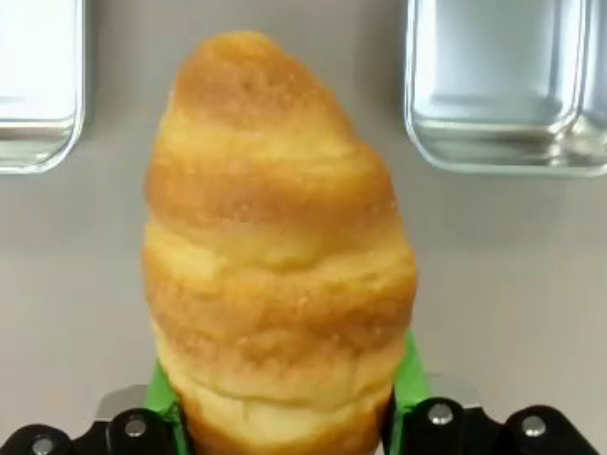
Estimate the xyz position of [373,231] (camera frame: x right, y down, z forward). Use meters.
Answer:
(0.013, 0.001, 0.108)

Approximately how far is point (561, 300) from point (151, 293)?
1.040 feet

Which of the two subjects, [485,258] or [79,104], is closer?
[79,104]

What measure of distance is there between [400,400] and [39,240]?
0.846 ft

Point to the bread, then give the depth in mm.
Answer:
(276, 271), 102 mm

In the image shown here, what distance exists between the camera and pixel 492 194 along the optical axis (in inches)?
13.00

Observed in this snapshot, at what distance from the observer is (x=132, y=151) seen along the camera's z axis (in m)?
0.301

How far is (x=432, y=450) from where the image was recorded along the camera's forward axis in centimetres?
9.6

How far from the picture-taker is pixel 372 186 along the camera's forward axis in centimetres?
10.7

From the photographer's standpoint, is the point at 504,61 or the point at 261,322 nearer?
the point at 261,322

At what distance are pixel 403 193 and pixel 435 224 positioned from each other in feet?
0.090

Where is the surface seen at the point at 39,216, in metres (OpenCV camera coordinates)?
(-0.143, -0.004, 0.307)

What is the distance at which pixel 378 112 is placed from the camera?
1.010ft

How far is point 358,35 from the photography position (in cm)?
29.2

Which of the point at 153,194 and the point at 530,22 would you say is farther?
the point at 530,22

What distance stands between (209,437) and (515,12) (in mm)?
276

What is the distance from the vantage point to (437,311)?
352mm

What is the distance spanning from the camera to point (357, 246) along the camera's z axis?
10.6cm
